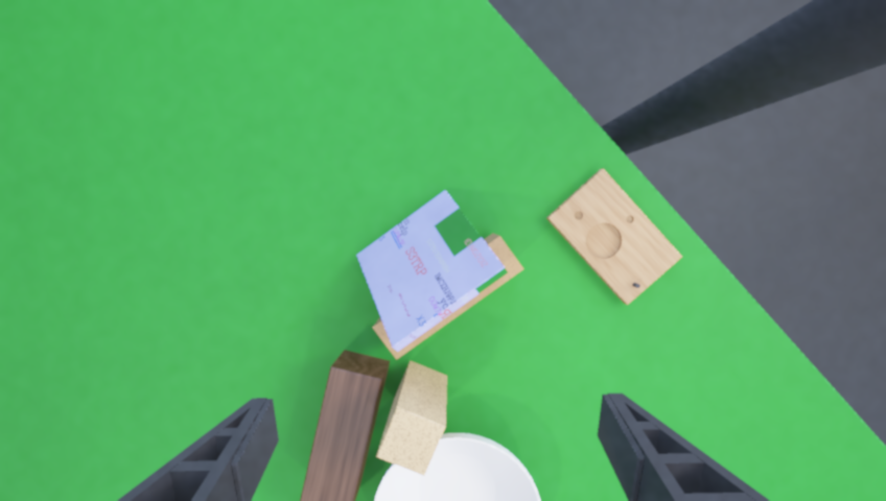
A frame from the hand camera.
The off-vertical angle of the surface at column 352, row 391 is 90°.
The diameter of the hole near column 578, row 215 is 0.8 cm.
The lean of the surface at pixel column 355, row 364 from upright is 0°.
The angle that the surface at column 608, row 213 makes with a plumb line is 90°.
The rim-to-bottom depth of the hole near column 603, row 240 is 0.4 cm.
